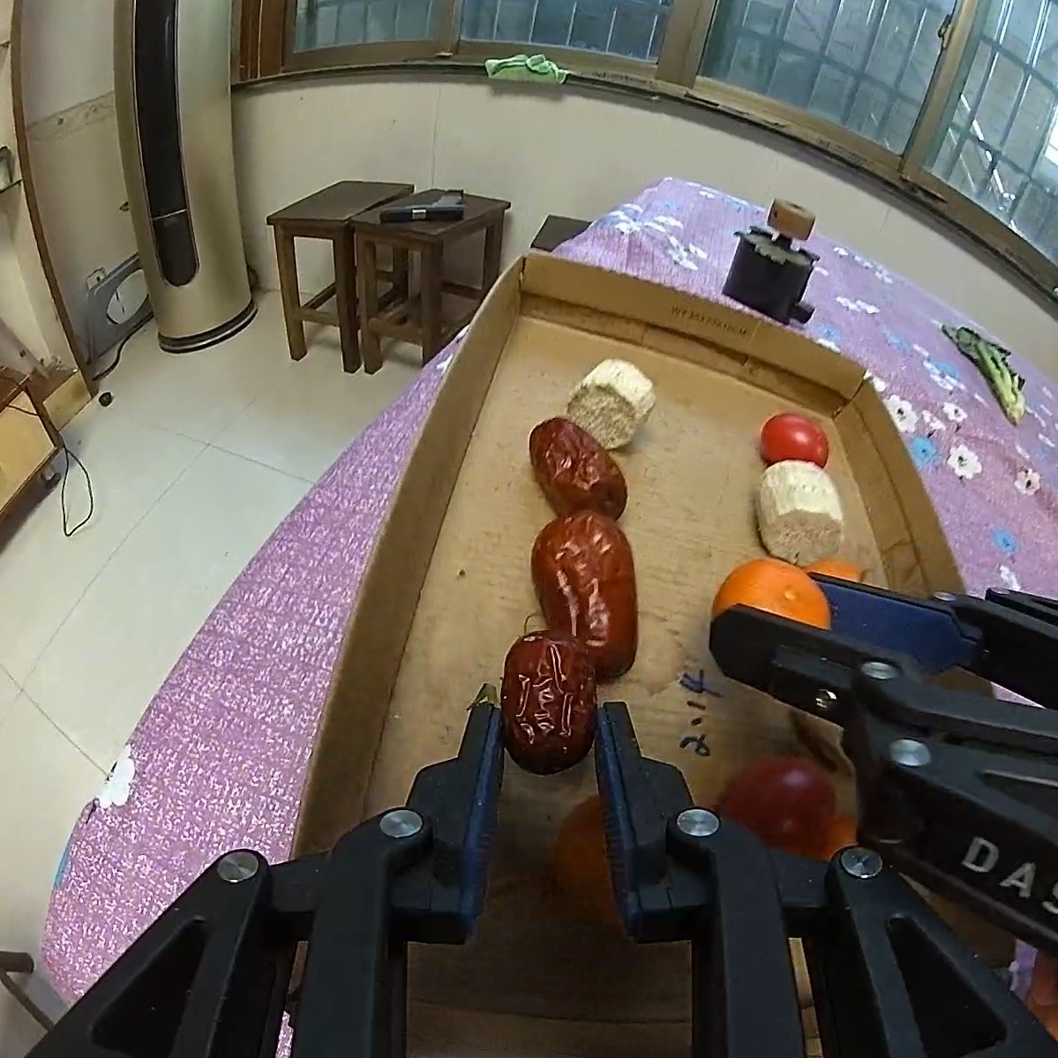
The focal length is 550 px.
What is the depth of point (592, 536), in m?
0.150
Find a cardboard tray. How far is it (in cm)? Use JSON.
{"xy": [546, 989], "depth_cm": 10.7}
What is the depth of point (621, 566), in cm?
14.9
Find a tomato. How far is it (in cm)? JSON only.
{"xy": [791, 436], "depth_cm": 21.6}
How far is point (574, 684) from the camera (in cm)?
11.6
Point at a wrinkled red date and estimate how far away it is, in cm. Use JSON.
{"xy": [546, 686], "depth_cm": 11.4}
